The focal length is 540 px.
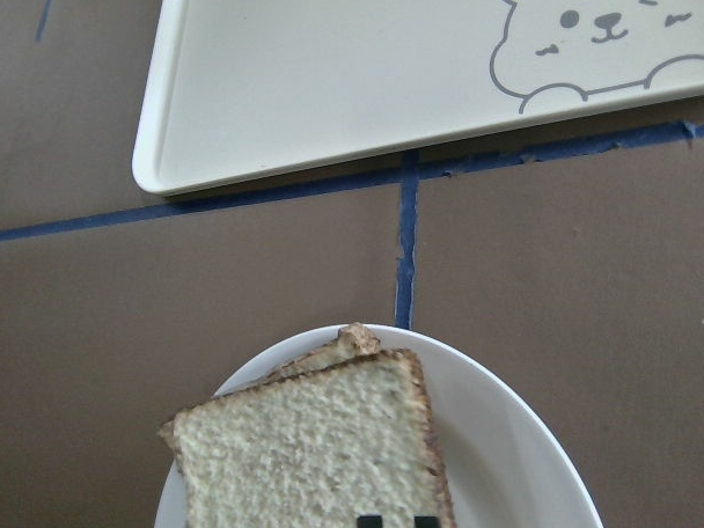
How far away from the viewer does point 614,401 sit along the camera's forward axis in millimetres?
214

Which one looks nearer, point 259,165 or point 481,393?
point 481,393

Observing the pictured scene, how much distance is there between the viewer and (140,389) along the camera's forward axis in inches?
13.08

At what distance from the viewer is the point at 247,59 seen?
371 millimetres

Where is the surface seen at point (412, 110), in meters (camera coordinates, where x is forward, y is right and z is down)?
(0.295, 0.034, -0.085)

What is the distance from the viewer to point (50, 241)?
421mm

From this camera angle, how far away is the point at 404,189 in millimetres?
285

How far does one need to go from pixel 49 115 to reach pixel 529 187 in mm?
430

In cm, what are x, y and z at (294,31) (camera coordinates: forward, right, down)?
(35.7, -3.8, -15.6)

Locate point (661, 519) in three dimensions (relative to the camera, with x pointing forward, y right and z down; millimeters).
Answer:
(196, 113, 94)

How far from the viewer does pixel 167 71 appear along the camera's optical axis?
1.321ft

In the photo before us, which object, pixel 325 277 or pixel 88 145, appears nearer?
pixel 325 277

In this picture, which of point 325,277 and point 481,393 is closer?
point 481,393

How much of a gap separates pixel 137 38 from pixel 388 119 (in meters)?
0.27

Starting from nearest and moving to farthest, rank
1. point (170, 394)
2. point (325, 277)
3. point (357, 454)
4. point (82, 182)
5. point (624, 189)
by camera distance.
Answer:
point (357, 454), point (624, 189), point (325, 277), point (170, 394), point (82, 182)

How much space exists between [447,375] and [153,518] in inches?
7.71

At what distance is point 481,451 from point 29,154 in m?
0.46

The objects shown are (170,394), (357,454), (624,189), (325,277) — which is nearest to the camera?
(357,454)

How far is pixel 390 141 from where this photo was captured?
11.18 inches

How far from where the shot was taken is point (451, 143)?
28.0 centimetres

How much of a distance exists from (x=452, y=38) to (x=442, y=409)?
0.20m

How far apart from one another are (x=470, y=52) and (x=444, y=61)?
1.5cm

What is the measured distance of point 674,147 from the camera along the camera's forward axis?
230mm
